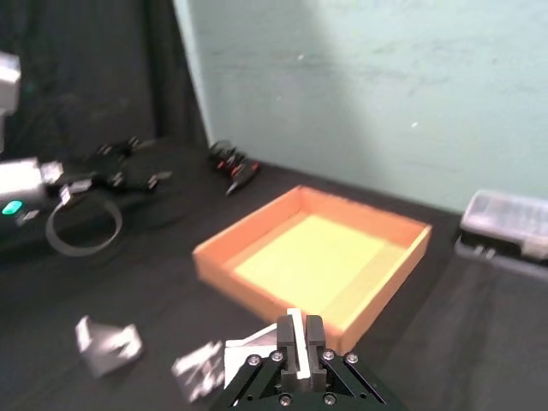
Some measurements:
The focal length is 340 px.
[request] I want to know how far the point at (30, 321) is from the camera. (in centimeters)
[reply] 36.3 centimeters
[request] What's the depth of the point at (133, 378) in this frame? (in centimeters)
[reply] 29.5 centimeters
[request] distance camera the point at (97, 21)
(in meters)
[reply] 0.849 meters
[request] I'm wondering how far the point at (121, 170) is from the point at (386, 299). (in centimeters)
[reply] 35.5 centimeters
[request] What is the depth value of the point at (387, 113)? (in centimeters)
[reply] 78.5 centimeters
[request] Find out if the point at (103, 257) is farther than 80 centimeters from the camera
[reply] no
